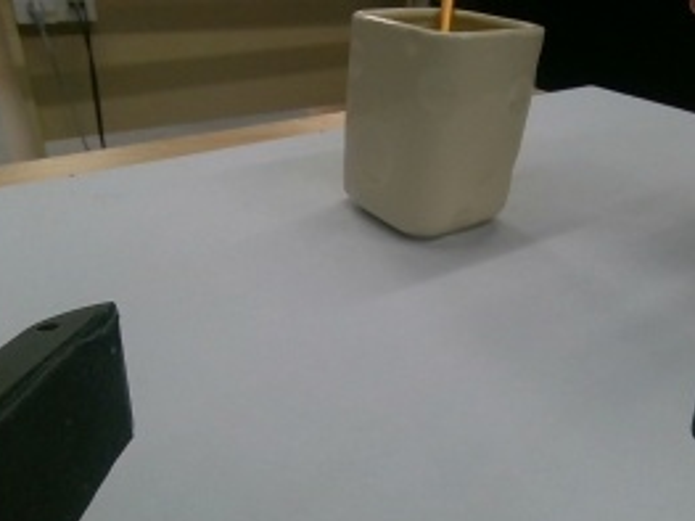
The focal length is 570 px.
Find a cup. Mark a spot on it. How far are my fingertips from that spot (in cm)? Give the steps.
Where the fingertips would meet: pixel (403, 350), depth ≈ 11.2 cm
Cup: pixel (439, 83), depth ≈ 27.0 cm
Ahead = object depth - fingertip depth = 27.0 - 11.2 = 15.8 cm
Right of the fingertips ≈ 3.2 cm
Down from the fingertips ≈ -11.7 cm
Total distance = sqrt(ahead^2 + right^2 + down^2) = sqrt(15.8^2 + 3.2^2 + (-11.7)^2) = 19.9 cm
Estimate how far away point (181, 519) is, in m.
0.171
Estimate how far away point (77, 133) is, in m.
1.467
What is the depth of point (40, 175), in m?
0.428
